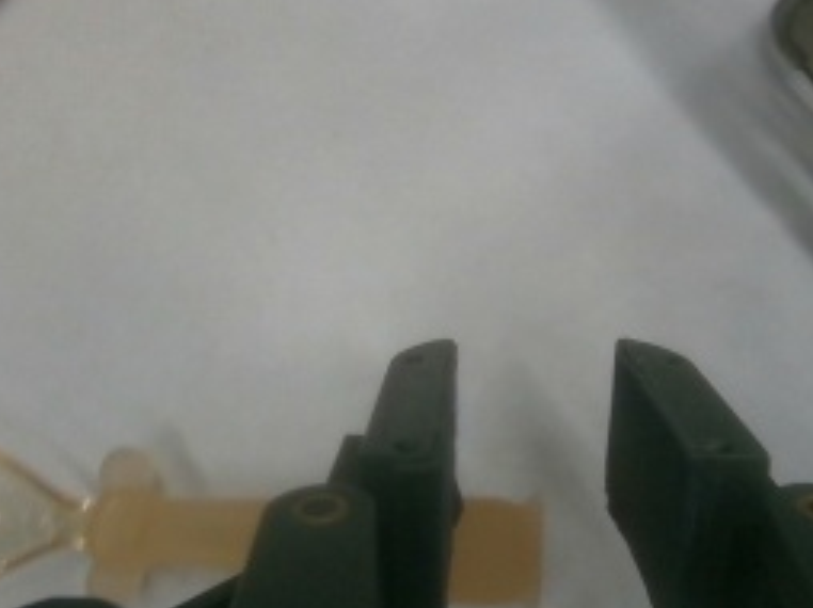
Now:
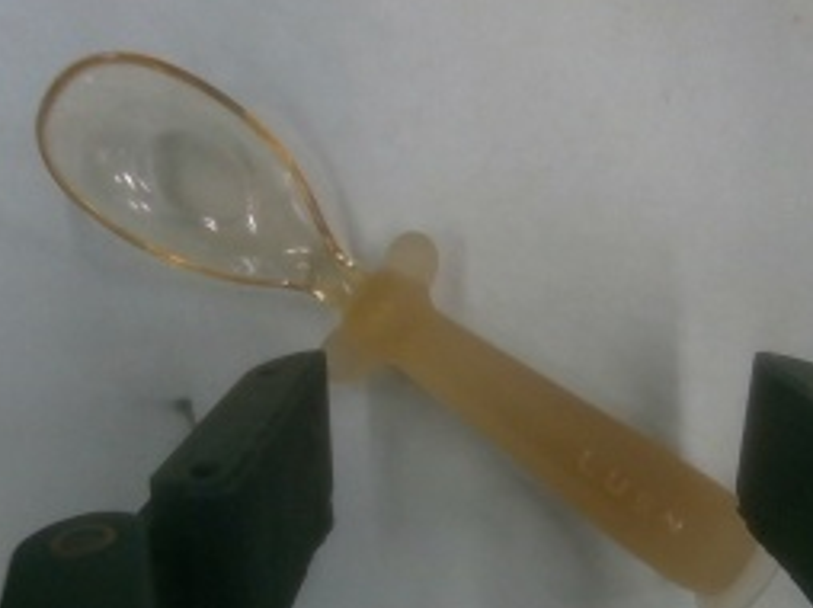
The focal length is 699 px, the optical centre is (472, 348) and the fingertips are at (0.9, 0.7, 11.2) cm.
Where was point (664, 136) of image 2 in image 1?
[289, 265]
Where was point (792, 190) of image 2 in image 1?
[412, 242]
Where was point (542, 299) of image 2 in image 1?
[264, 437]
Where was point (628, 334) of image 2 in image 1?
[352, 421]
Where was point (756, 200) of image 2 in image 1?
[390, 265]
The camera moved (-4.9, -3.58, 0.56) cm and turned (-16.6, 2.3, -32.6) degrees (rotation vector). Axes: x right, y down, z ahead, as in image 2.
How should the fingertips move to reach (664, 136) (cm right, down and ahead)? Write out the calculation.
Match in image 1: (289, 265)
Lens distortion: small
Corrected for the turn = (289, 265) rotated by (16.6, -2.3, 32.6) degrees = (383, -53)
Shift in x = 383 - 664 = -281 px
Pixels from centre = 383 - 472 = -89 px
Depth = (focal length * move right - pixels from centre * move ahead) / shift = (699 * (-4.9) - (-89) * 0.56) / (-281) = (-3425.1 - (-49.84)) / (-281) = -3375.26 / (-281) = 12.0 cm
Right of the camera = (x - centre x) * depth / focal length = (664 - 472) * 12.0 / 699 = 3.3 cm
Down from the camera = (y - centre y) * depth / focal length = (136 - 348) * 12.0 / 699 = -3.6 cm
From the fingertips = (right, down, depth) - fingertips = (3.3, -3.6, 12.0) - (0.9, 0.7, 11.2) = (2.4, -4.3, 0.8) cm
Would closing now pinch that exact spot? no
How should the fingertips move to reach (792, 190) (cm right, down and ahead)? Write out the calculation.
Match in image 1: (412, 242)
Lens distortion: small
Corrected for the turn = (412, 242) rotated by (16.6, -2.3, 32.6) degrees = (511, 3)
Shift in x = 511 - 792 = -281 px
Pixels from centre = 511 - 472 = 39 px
Depth = (focal length * move right - pixels from centre * move ahead) / shift = (699 * (-4.9) - 39 * 0.56) / (-281) = (-3425.1 - 21.84) / (-281) = -3446.94 / (-281) = 12.3 cm
Right of the camera = (x - centre x) * depth / focal length = (792 - 472) * 12.3 / 699 = 5.6 cm
Down from the camera = (y - centre y) * depth / focal length = (190 - 348) * 12.3 / 699 = -2.8 cm
From the fingertips = (right, down, depth) - fingertips = (5.6, -2.8, 12.3) - (0.9, 0.7, 11.2) = (4.7, -3.5, 1.1) cm
Would closing now pinch that exact spot? no
